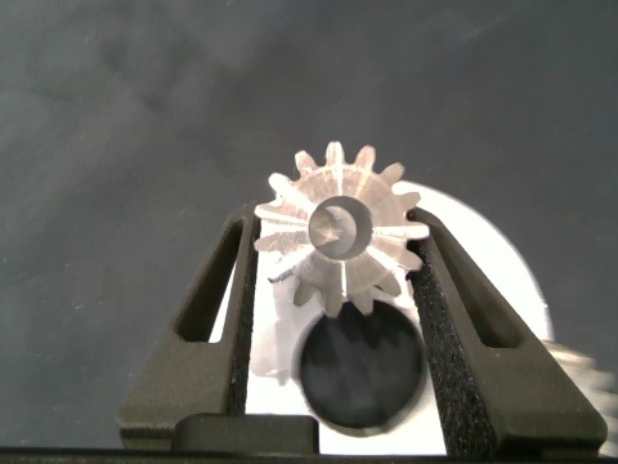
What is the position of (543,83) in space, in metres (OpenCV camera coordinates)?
(0.091, -0.058, 0.163)

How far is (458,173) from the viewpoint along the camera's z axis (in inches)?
6.30

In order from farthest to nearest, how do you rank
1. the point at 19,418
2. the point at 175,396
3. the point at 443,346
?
the point at 19,418 > the point at 443,346 > the point at 175,396

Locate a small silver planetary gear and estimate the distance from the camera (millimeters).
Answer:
(337, 239), 102 millimeters

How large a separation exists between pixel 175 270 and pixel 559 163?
0.496ft

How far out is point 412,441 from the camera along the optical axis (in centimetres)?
14.9

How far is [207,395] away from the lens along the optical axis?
67 millimetres

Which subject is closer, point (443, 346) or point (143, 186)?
point (443, 346)

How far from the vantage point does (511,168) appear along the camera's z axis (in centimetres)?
16.2

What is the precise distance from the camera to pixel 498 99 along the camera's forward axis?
0.530 ft

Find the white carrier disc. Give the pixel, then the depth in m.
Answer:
(500, 263), 0.154 m

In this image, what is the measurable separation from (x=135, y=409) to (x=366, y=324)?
0.103 meters

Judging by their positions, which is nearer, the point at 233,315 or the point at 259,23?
the point at 233,315

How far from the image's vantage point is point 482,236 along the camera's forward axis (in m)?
0.153

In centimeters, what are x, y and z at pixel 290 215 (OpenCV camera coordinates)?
(-0.5, -0.4, 10.1)

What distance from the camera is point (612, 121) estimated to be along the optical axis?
165 mm

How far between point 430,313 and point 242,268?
0.145 ft

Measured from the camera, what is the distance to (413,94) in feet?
0.521

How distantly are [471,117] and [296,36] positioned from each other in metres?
0.073
